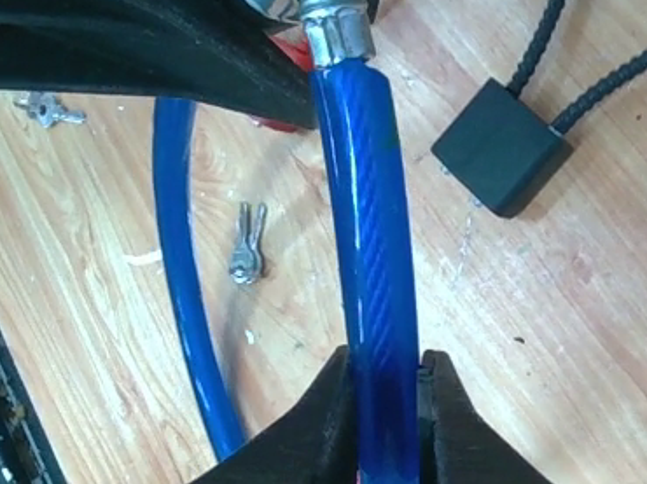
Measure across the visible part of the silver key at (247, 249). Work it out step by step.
Physical size ≈ 3.2 cm
Edges: (245, 284), (250, 205)
Size in the image = √((250 − 245)² + (284 − 205)²) = 79 px
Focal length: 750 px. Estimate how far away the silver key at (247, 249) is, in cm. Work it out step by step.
Distance = focal length × physical size ÷ size in the image = 750 × 3.2 ÷ 79 = 30.4 cm
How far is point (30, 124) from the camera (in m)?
0.389
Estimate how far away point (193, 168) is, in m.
0.326
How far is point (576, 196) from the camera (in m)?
0.240
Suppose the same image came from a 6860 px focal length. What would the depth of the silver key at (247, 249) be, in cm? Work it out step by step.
Distance = focal length × physical size ÷ size in the image = 6860 × 3.2 ÷ 79 = 277.9 cm
